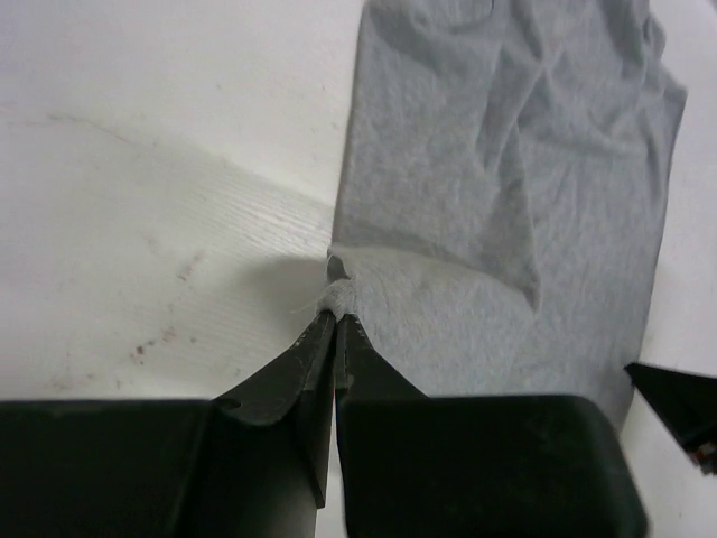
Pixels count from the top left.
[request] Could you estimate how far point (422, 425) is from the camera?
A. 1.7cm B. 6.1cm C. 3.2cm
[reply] C. 3.2cm
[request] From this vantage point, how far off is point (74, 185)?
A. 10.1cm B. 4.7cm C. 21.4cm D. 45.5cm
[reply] C. 21.4cm
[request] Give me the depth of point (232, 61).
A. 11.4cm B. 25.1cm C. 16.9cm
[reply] B. 25.1cm
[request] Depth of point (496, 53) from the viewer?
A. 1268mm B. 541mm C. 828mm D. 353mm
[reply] D. 353mm
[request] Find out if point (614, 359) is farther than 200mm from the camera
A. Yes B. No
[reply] A. Yes
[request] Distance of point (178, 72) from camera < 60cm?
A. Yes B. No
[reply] A. Yes
